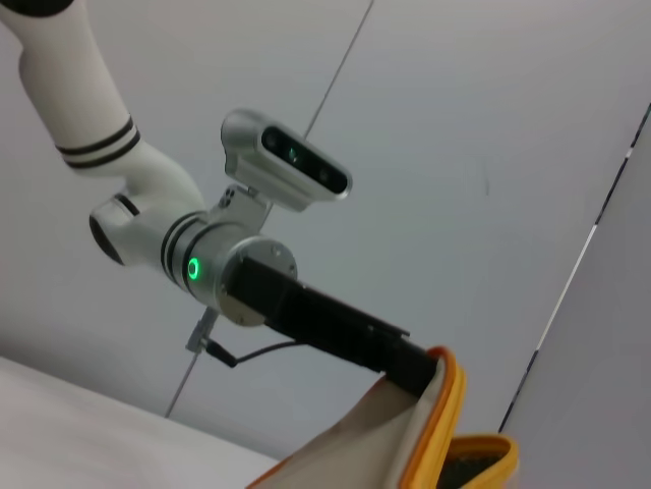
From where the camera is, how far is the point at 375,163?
0.796 metres

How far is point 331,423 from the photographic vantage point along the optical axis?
816 mm

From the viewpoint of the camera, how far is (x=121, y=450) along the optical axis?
1.932 ft

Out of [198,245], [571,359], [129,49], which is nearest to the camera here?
[198,245]

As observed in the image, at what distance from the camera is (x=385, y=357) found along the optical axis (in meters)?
0.323

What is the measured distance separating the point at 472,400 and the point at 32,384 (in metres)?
0.554

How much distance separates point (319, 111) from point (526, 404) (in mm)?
492

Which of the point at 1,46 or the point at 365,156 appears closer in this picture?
the point at 1,46

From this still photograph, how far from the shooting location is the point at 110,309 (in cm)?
73.2

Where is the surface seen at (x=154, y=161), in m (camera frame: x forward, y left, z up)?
(0.455, 0.131, 0.062)

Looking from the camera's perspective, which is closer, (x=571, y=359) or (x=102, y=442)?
(x=102, y=442)

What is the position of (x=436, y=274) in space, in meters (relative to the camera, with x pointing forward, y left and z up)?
(0.832, -0.141, -0.039)

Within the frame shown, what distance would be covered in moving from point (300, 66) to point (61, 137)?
396 millimetres

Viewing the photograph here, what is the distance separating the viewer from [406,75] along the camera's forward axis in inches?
31.41

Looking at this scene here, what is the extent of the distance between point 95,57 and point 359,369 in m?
0.539

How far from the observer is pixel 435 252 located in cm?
82.9

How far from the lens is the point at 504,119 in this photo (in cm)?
83.8

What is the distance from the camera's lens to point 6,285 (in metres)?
0.700

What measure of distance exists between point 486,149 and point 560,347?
11.50 inches

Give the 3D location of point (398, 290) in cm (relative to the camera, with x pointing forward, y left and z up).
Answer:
(82.1, -8.8, -6.0)

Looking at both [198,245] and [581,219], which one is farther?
[581,219]

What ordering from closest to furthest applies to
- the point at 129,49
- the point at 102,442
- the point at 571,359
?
the point at 102,442, the point at 129,49, the point at 571,359

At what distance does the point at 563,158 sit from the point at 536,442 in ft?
1.279
